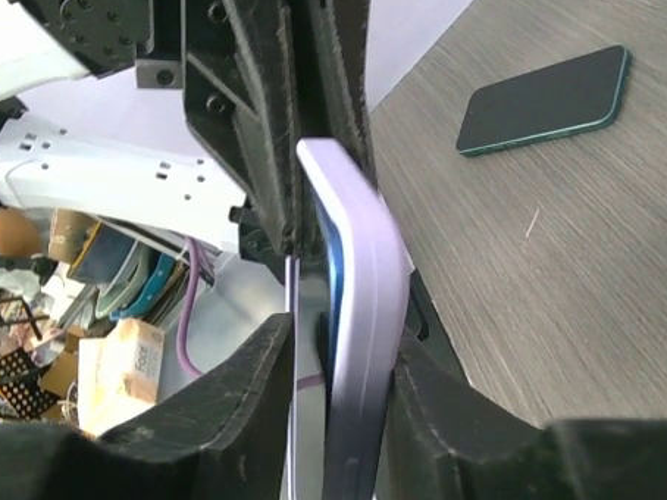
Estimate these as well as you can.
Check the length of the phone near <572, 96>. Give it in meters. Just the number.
0.144
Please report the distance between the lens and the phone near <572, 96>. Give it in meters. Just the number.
0.436
